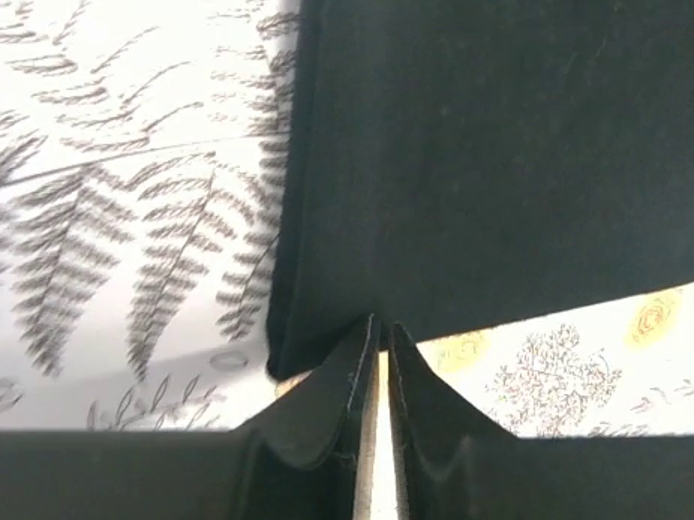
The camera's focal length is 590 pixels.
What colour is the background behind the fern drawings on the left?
White
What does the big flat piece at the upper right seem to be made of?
It seems to be made of fabric.
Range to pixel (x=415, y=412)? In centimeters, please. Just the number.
8.8
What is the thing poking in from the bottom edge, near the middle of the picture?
It's a pair of dark gripper fingers with narrow, pointed tips.
